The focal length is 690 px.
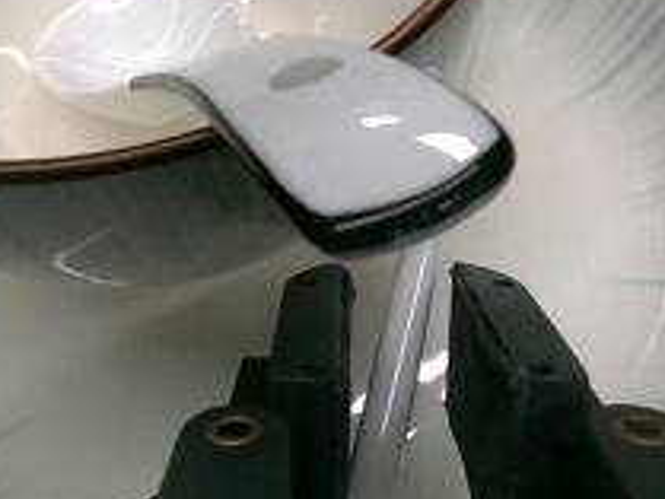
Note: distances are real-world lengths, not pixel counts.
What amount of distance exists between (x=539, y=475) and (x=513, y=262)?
0.233 ft

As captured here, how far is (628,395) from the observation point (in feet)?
0.390

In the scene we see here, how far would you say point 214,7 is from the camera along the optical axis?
0.144 metres

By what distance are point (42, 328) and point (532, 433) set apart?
3.93 inches

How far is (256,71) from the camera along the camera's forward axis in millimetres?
65

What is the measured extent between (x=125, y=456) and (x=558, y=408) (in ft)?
0.267

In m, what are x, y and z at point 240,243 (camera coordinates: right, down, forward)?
(-0.012, -0.001, 0.091)

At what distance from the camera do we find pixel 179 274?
99 millimetres

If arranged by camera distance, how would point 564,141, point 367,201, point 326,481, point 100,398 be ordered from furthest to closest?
point 564,141 > point 100,398 > point 326,481 > point 367,201

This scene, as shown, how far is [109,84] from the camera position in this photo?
131 mm

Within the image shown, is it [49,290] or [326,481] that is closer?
[326,481]

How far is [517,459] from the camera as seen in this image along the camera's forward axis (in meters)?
0.070

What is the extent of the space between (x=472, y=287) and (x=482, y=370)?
0.041ft

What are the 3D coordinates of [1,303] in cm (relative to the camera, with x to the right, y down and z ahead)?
(-6.5, 1.1, 13.5)

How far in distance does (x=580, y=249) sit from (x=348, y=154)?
100 millimetres

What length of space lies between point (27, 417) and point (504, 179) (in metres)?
0.107

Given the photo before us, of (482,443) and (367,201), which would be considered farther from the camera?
(482,443)

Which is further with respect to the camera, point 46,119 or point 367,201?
point 46,119

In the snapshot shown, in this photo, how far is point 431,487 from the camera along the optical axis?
0.378ft

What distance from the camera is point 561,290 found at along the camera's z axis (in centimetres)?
13.3

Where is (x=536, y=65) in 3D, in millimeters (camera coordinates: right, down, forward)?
(46, -42, 160)

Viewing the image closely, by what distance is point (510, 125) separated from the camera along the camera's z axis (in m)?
0.155

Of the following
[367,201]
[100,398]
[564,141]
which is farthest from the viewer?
[564,141]
